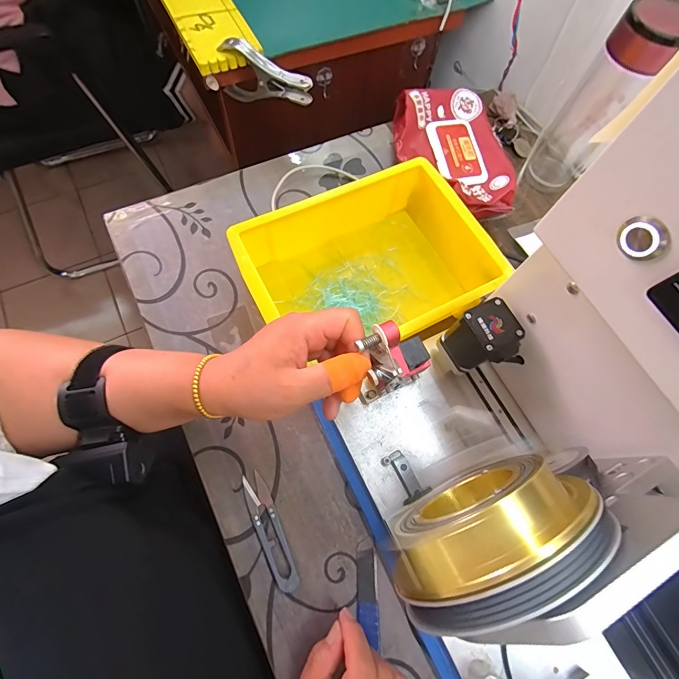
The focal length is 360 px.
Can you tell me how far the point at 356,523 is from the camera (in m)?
0.336

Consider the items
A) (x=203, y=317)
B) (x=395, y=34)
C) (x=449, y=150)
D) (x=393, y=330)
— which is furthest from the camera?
(x=395, y=34)

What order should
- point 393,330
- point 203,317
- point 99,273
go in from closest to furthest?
point 393,330, point 203,317, point 99,273

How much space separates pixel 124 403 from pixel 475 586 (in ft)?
0.836

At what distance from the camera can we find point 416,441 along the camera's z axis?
34.6 centimetres

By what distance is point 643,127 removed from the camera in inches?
6.08

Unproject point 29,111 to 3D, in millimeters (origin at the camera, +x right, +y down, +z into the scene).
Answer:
(-653, -480, 753)

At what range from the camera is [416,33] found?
0.509 m

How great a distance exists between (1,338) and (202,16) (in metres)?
0.438

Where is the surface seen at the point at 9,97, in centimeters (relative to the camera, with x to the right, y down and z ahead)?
(-67.6, -49.5, 73.2)

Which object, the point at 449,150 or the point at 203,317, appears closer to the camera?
the point at 203,317

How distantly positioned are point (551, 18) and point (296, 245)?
43.7cm

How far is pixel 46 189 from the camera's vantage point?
1303mm

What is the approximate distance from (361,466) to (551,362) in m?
0.193

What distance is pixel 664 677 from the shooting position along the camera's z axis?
0.222 metres

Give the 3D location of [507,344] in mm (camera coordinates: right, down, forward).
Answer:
(136, 4, 290)

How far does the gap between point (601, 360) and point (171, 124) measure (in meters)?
0.958

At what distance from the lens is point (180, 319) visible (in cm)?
39.4

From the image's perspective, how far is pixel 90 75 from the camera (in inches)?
27.21

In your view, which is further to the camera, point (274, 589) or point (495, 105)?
point (495, 105)

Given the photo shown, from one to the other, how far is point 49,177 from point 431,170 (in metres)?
1.537

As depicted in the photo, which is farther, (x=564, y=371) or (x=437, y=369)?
(x=437, y=369)

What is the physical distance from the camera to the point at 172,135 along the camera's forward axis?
137.5cm
